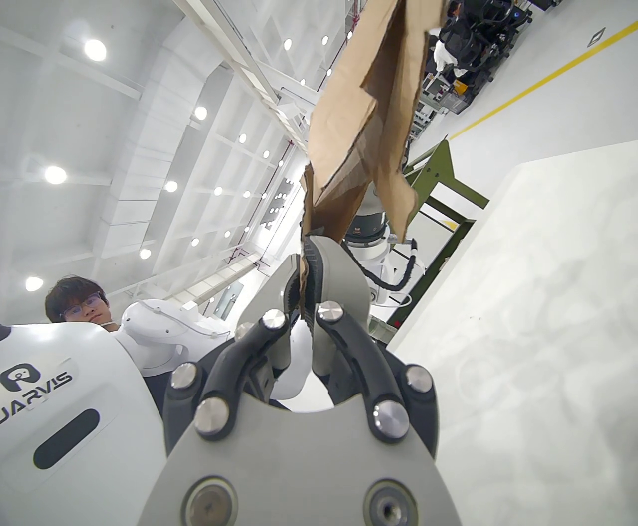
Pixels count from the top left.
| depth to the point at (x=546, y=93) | 1.59 m |
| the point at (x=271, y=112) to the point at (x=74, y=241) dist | 4.65 m |
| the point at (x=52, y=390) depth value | 0.22 m |
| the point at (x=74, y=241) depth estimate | 3.12 m |
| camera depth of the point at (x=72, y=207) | 2.94 m |
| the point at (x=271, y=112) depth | 5.64 m |
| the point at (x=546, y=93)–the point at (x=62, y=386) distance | 2.77 m |
